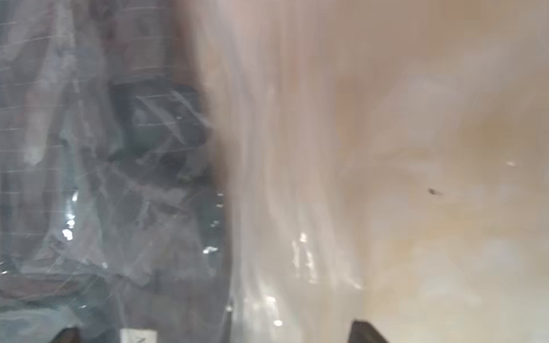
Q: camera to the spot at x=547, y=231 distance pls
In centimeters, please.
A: Looks like 14.4 cm.
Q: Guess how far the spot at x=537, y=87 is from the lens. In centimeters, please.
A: Looks like 14.2 cm.
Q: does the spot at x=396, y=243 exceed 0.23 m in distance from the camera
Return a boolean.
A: false
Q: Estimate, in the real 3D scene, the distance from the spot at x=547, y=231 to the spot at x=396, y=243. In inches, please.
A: Roughly 1.8 in in a straight line.
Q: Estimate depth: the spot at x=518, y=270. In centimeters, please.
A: The depth is 14.7 cm.
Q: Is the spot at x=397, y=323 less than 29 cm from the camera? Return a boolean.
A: true
